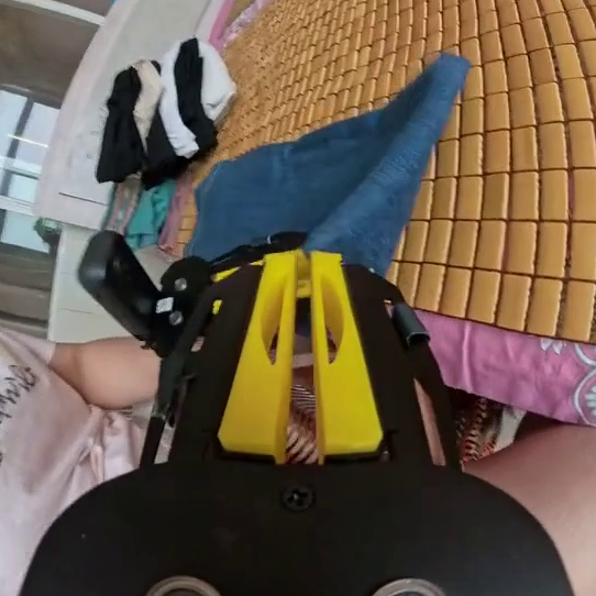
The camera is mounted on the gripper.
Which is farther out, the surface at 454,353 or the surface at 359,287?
The surface at 454,353
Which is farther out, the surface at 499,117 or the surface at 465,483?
The surface at 499,117
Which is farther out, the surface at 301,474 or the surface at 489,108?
The surface at 489,108
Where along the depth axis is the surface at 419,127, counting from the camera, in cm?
24.1 cm
